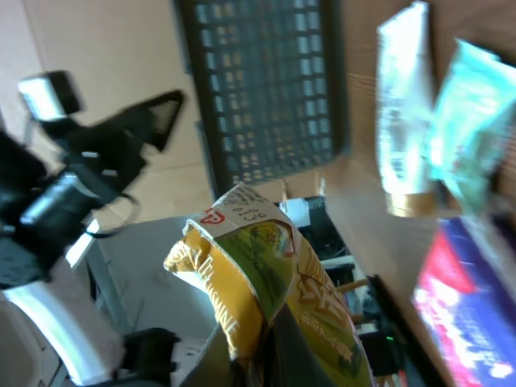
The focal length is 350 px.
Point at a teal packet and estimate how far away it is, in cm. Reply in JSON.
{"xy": [486, 86], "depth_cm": 25.1}
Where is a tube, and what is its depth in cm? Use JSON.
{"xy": [404, 75], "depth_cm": 34.9}
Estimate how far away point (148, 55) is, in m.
0.95
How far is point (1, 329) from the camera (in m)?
2.23
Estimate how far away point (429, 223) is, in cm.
41.6
